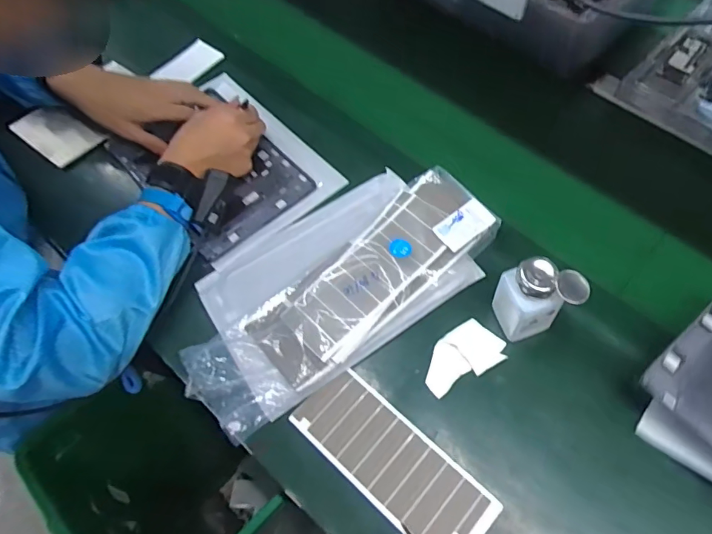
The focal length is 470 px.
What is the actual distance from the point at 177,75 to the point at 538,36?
1.793 feet

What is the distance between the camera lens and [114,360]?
52.7 cm

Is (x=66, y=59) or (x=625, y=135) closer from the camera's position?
(x=66, y=59)

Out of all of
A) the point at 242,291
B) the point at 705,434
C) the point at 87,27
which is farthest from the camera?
the point at 87,27

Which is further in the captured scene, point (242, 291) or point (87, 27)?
point (87, 27)

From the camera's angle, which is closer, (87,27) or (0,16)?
(0,16)

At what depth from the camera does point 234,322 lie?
55.3cm

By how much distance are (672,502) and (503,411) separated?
0.173 metres

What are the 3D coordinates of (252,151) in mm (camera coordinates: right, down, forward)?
(-129, -150, 639)

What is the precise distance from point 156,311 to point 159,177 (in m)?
0.155

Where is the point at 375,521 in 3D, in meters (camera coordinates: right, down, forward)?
(0.020, 0.240, 0.438)

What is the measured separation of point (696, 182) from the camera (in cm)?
71.4

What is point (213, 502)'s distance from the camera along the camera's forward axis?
3.651 ft

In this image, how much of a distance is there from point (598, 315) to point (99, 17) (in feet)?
2.392

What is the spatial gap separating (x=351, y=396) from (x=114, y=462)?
1.707 feet

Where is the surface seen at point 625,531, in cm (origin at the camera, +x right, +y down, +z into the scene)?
(24.9, 24.5, 39.5)

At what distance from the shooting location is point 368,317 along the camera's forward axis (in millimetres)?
515

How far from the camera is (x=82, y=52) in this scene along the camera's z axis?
682 mm

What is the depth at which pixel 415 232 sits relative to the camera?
546 millimetres

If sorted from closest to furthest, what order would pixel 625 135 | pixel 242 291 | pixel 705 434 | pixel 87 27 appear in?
pixel 705 434, pixel 242 291, pixel 87 27, pixel 625 135

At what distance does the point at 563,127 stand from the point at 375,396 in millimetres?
528

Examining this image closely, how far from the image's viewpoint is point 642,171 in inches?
31.06

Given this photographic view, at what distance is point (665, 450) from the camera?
0.414 metres
